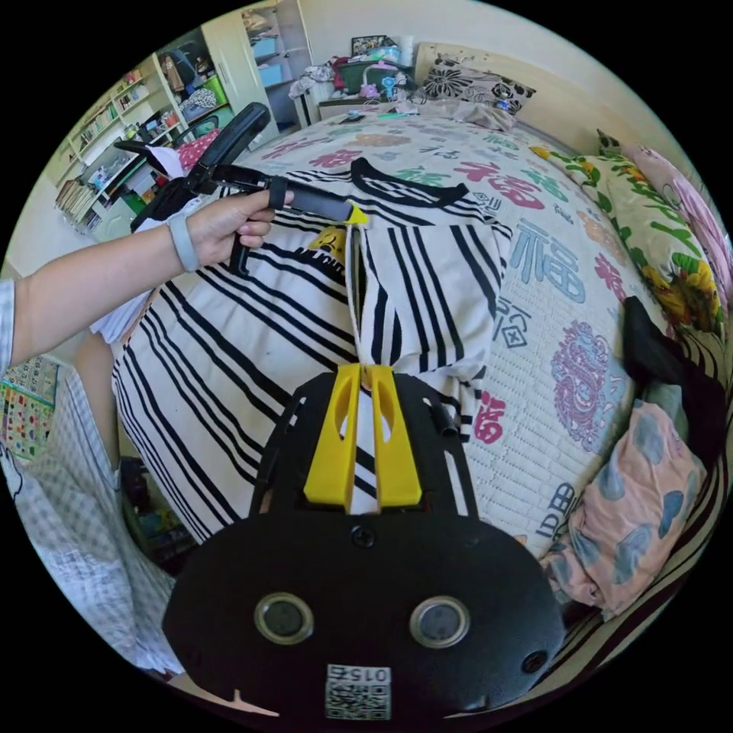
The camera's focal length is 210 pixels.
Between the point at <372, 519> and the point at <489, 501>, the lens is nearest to the point at <372, 519>.
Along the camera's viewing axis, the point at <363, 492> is 17.2cm out.
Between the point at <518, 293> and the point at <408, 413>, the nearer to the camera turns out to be the point at <408, 413>.
